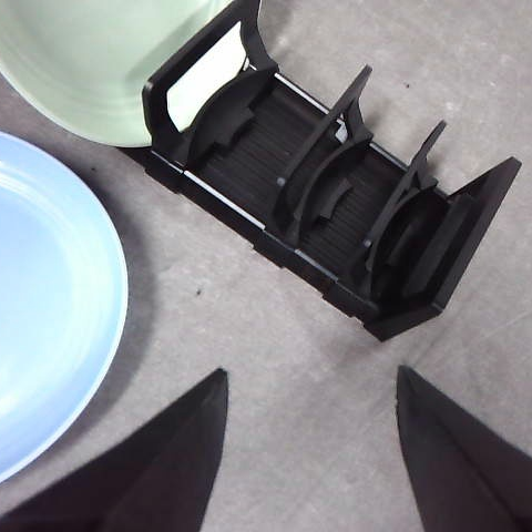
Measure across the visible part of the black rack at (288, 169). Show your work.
Real size ≈ 19.2 cm
Edge pixels: (161, 68), (467, 261)
Apparent size = √((467 - 161)² + (261 - 68)²) = 362 px
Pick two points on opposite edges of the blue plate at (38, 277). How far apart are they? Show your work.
Real size ≈ 15.9 cm
Edge pixels: (37, 149), (37, 456)
Apparent size = 456 - 149 = 307 px
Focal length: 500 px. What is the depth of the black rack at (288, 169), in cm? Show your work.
Distance = focal length × real size / apparent size = 500 × 19.2 / 362 = 26.5 cm
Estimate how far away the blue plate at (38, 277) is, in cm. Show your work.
Distance = focal length × real size / apparent size = 500 × 15.9 / 307 = 25.9 cm
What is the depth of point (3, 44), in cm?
22.1
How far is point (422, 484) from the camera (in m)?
0.101
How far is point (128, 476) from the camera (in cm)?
7.6
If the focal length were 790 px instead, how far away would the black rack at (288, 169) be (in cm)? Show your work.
Distance = focal length × real size / apparent size = 790 × 19.2 / 362 = 41.9 cm
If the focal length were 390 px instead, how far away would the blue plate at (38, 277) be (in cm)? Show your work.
Distance = focal length × real size / apparent size = 390 × 15.9 / 307 = 20.2 cm
